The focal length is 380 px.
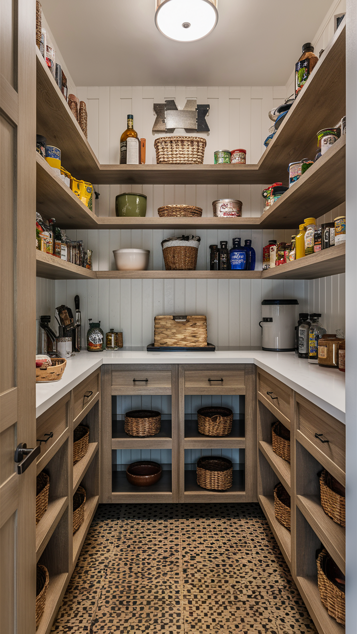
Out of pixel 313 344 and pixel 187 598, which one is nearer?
pixel 187 598

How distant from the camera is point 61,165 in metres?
2.52

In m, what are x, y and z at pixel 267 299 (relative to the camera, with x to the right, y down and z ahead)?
(0.67, -0.13, 2.82)

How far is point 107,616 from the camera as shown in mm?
1474

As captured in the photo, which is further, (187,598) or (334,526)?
(187,598)

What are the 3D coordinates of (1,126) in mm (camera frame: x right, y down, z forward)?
(-372, -403, 797)

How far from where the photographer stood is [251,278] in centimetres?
269

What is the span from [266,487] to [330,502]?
40.3 inches

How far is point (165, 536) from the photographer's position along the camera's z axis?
201 centimetres

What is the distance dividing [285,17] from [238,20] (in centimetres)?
27

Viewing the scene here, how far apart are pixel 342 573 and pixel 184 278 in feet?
5.92

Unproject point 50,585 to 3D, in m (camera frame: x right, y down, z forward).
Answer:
(-0.49, 1.04, 1.47)

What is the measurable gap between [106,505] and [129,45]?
113 inches

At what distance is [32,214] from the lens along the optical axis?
975 millimetres

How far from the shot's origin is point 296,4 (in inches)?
80.8

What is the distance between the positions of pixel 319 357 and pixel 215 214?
1269 mm

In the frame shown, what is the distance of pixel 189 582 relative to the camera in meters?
1.66

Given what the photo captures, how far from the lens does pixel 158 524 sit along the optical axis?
7.00ft

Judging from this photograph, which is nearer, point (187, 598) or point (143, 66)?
point (187, 598)

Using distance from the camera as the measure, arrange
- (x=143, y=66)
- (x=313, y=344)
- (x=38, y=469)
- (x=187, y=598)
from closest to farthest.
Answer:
1. (x=38, y=469)
2. (x=187, y=598)
3. (x=313, y=344)
4. (x=143, y=66)

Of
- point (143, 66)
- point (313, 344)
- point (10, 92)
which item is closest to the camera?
point (10, 92)

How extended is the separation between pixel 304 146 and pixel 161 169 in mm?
909

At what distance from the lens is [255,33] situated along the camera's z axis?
2.28 metres
